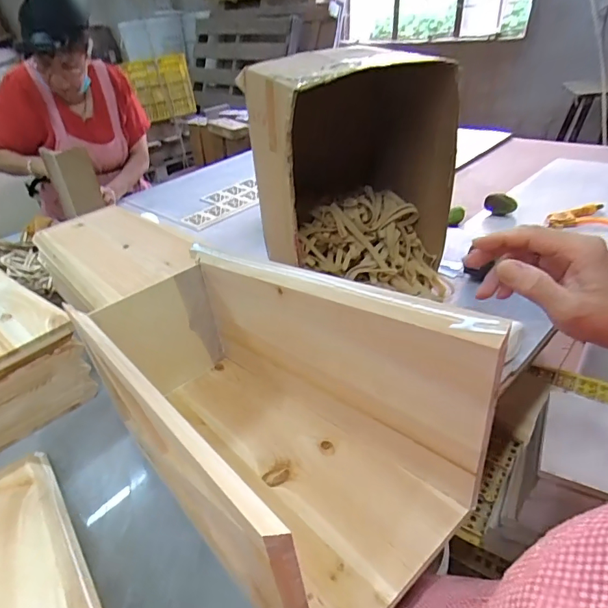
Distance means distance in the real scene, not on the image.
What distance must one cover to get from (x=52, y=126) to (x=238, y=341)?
105.6cm

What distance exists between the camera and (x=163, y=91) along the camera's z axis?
2399mm

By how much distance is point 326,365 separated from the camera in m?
0.534

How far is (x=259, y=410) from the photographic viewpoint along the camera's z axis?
0.622 meters

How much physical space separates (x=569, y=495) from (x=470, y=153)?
4.129 ft

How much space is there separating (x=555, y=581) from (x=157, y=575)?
1.356 feet

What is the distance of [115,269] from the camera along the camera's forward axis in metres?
0.739

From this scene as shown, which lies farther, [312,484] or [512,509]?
[512,509]

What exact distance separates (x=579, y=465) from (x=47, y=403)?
0.779 metres

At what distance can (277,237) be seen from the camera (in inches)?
34.24

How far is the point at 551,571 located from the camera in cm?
21.3

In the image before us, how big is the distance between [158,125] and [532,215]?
6.713 feet

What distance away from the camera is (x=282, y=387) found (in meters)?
0.621

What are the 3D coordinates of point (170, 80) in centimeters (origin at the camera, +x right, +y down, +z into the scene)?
(-72.1, -118.0, 241.5)

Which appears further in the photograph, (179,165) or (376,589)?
(179,165)

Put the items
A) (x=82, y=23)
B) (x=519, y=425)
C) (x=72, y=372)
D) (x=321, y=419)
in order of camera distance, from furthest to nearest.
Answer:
(x=82, y=23)
(x=519, y=425)
(x=72, y=372)
(x=321, y=419)

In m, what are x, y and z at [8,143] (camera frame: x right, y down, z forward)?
(-0.911, -0.489, 1.340)

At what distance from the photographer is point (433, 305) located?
407 mm

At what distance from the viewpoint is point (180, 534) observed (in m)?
0.477

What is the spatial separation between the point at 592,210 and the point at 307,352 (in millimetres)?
849

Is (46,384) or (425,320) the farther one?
(46,384)

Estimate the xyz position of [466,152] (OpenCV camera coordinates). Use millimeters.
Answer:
(539, -501, 1581)

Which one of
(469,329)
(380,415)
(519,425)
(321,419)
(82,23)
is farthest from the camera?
(82,23)
